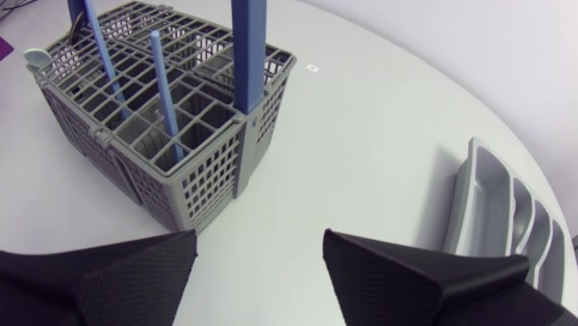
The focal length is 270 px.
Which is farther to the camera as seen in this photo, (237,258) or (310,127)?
(310,127)

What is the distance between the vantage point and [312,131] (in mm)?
333

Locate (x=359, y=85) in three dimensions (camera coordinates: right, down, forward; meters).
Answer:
(0.114, -0.122, 0.413)

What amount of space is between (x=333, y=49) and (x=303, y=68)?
0.10 meters

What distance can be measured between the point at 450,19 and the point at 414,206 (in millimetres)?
443

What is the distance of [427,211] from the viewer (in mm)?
302

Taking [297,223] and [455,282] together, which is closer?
[455,282]

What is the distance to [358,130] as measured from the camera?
35.3 centimetres

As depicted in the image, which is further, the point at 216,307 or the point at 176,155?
the point at 216,307

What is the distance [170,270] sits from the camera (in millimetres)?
84

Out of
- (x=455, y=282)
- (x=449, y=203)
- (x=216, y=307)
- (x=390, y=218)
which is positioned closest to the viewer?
(x=455, y=282)

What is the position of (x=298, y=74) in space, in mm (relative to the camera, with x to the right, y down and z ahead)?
(16, -132, 394)

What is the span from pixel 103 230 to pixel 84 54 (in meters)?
0.16

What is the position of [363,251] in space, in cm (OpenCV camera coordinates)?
(2.4, 2.8, 8.2)

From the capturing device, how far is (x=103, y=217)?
21.4 cm

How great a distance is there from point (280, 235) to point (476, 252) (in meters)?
0.26

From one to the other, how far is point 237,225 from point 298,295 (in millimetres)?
85

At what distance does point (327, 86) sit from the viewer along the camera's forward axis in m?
0.39

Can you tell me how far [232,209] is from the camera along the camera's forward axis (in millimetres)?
253

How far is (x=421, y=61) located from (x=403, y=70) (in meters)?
0.10

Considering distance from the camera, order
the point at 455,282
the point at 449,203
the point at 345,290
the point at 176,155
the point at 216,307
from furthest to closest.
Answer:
the point at 449,203, the point at 216,307, the point at 176,155, the point at 345,290, the point at 455,282

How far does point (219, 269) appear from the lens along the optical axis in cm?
21.8

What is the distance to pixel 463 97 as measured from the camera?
1.634ft
